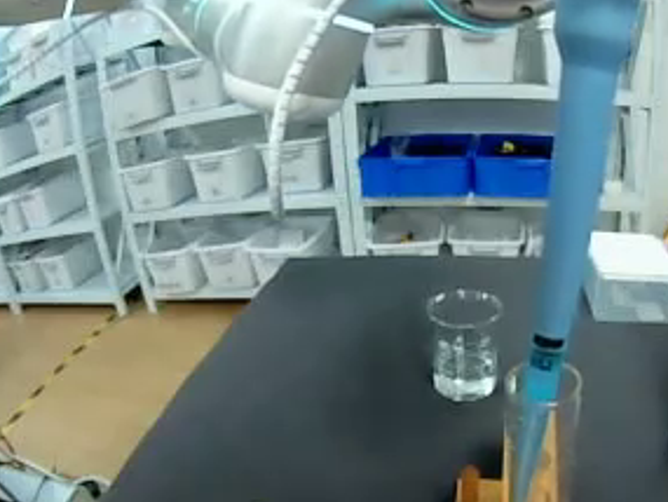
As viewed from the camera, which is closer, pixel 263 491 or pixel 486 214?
pixel 263 491

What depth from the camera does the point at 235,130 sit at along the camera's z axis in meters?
2.538

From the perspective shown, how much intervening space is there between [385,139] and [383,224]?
40.9 cm

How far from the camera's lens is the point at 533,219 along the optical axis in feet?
6.804

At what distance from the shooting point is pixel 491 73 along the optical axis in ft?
5.487

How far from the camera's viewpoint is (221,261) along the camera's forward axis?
2.241m

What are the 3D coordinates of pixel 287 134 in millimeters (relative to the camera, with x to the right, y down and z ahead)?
(-238, -556, 2334)

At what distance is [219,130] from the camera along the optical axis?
2567mm

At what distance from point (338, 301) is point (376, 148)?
1.603m

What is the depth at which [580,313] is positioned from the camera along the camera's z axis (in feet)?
1.722

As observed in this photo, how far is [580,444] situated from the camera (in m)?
0.337

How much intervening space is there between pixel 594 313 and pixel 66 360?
96.65 inches

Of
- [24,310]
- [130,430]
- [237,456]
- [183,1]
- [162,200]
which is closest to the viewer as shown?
[237,456]

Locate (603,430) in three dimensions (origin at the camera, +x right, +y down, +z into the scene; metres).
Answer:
(0.221, 0.145, 0.346)

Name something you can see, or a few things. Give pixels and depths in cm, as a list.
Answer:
- tube (528, 446): 11.7 cm

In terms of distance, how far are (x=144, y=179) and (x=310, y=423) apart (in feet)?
6.798

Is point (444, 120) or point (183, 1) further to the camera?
point (444, 120)

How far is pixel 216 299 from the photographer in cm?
254.5
